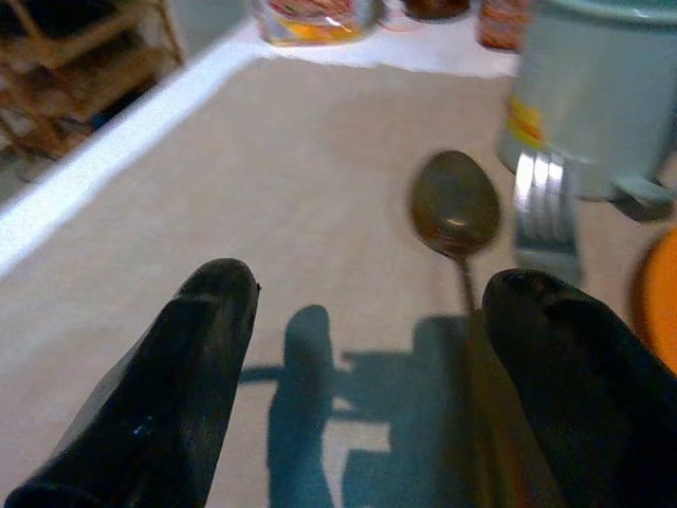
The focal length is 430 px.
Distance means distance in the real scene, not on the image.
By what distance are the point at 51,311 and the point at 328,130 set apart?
6.47 inches

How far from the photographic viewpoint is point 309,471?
12.0cm

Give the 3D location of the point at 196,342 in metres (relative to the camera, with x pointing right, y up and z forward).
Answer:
(-0.023, -0.015, 0.068)

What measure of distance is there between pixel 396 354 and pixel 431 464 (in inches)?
1.41

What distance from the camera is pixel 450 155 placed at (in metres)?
0.194

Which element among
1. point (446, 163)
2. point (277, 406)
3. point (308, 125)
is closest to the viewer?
point (277, 406)

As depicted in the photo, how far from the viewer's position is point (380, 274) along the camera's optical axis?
169 mm

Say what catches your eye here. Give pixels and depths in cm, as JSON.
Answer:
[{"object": "dark metal spoon", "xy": [457, 211], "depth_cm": 16.7}, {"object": "silver fork", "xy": [545, 206], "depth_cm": 16.5}]

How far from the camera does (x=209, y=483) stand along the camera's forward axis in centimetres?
7.4

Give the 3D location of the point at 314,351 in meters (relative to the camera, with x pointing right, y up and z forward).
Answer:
(-0.008, -0.035, 0.147)

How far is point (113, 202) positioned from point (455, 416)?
0.611ft

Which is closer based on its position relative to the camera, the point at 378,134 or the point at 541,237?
the point at 541,237

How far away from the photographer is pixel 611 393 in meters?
0.061

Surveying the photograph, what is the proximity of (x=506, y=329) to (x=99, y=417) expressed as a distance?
78 millimetres

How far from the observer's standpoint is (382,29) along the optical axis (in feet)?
1.137

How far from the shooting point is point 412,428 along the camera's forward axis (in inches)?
4.97

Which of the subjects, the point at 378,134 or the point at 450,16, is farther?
the point at 450,16

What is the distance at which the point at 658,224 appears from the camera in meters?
0.168
